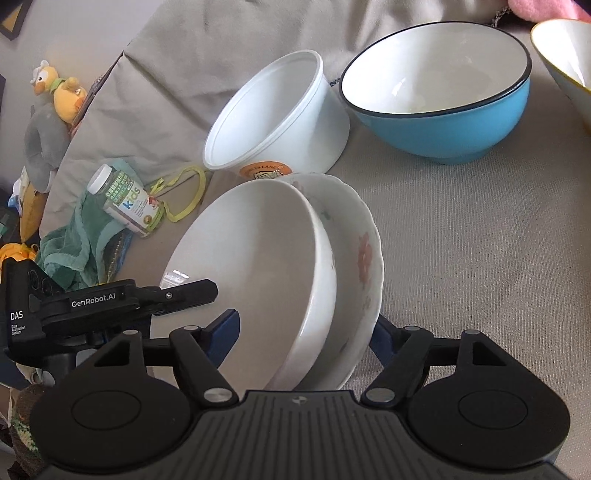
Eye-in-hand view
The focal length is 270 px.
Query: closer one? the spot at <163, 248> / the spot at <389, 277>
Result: The spot at <389, 277>.
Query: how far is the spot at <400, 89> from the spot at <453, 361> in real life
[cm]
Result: 20.5 centimetres.
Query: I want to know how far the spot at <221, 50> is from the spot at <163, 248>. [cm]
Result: 33.3 centimetres.
